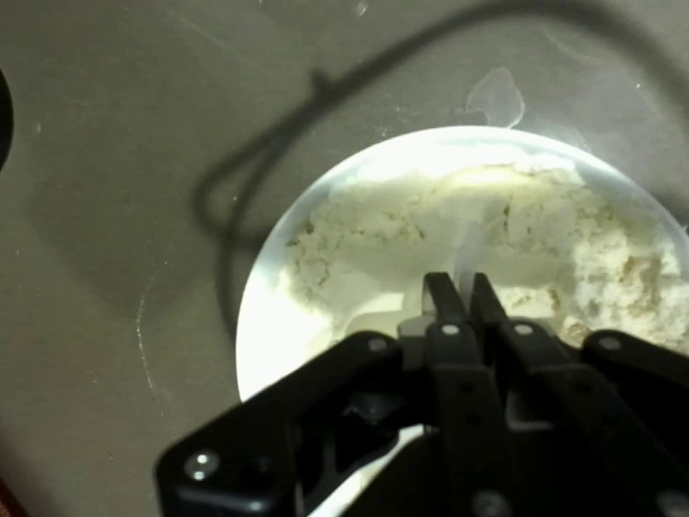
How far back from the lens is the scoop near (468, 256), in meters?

0.180 meters.

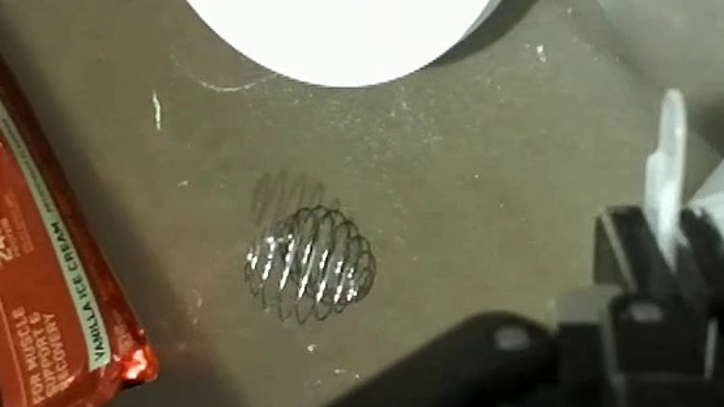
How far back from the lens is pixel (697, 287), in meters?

0.139 meters.

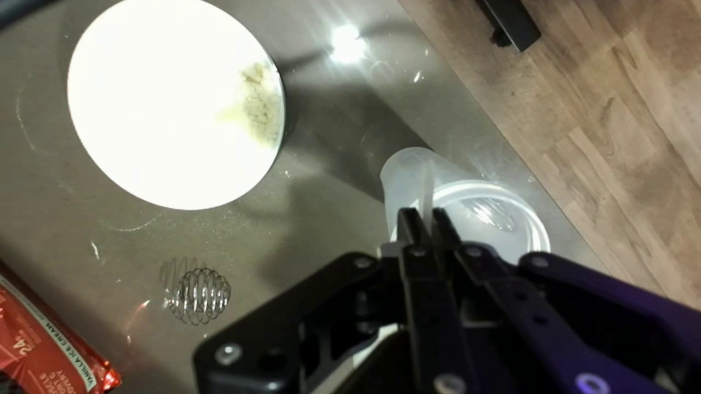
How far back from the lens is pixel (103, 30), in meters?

0.292 meters.

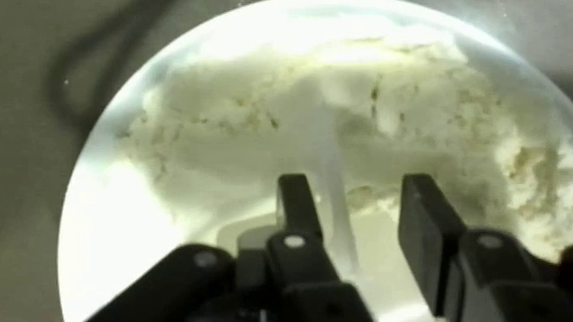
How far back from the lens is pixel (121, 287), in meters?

0.196 meters.

